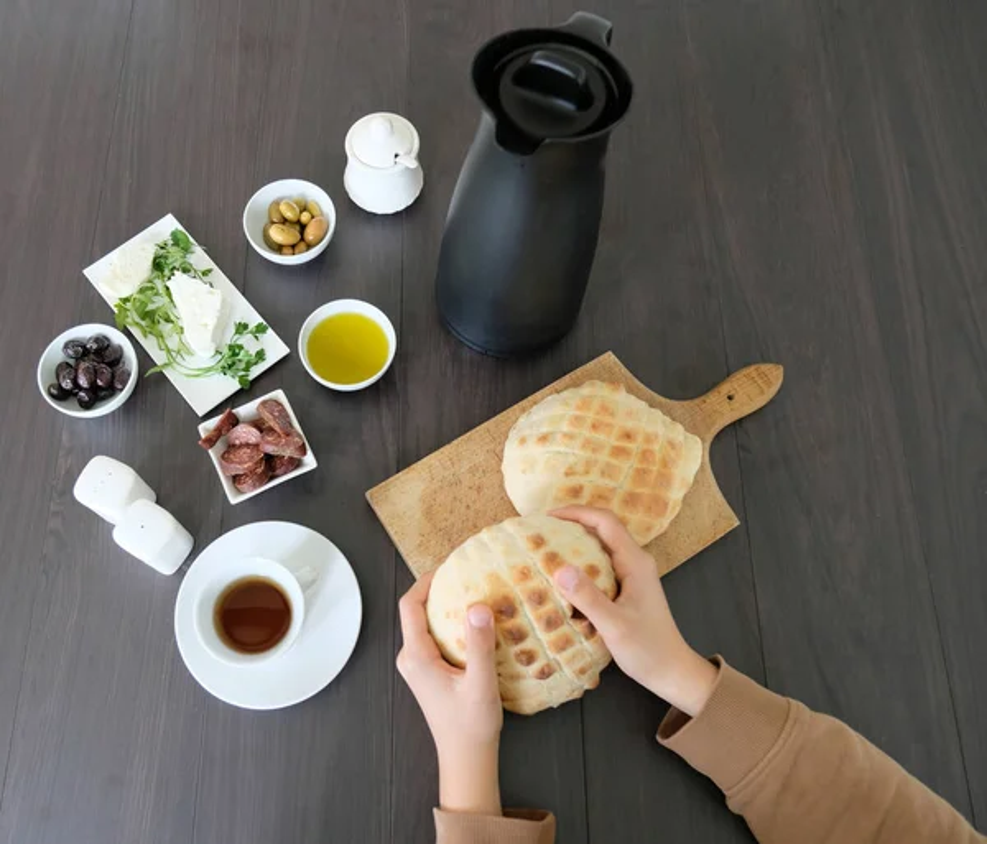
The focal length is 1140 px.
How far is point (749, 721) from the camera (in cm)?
86.3
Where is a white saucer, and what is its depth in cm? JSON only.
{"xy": [313, 637], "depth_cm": 90.9}
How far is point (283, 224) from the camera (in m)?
1.015
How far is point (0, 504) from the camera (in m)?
0.961
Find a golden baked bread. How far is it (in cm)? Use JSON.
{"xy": [525, 607], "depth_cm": 80.9}
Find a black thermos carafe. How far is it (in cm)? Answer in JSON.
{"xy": [532, 186], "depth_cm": 80.5}
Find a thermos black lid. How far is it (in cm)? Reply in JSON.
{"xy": [553, 81], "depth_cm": 78.4}
